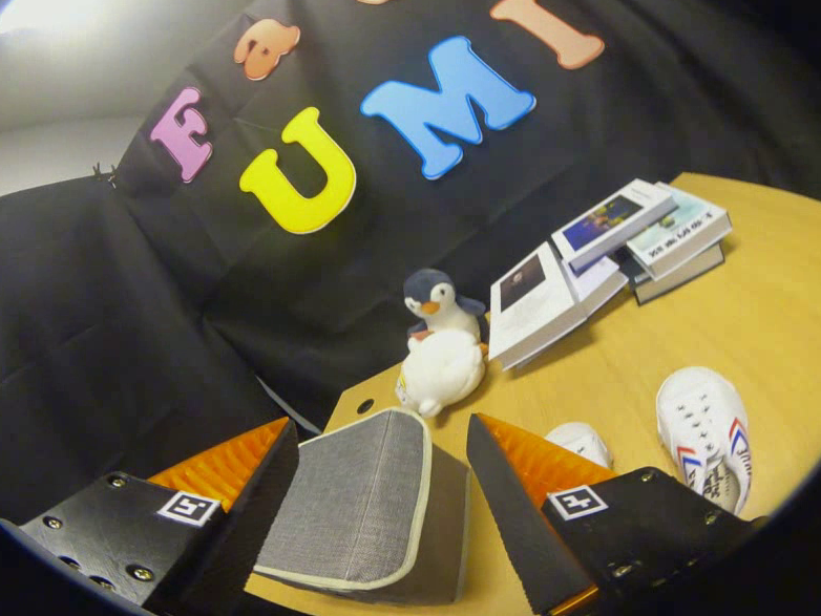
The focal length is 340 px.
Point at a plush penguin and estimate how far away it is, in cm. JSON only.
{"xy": [448, 312], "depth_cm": 65.8}
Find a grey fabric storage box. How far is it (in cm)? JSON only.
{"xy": [393, 476], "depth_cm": 26.9}
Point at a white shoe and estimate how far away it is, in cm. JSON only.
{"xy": [574, 434], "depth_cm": 29.5}
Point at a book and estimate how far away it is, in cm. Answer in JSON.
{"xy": [588, 238], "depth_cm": 54.1}
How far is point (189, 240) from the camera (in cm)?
102.9
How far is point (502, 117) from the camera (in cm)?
69.4
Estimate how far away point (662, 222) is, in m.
0.427
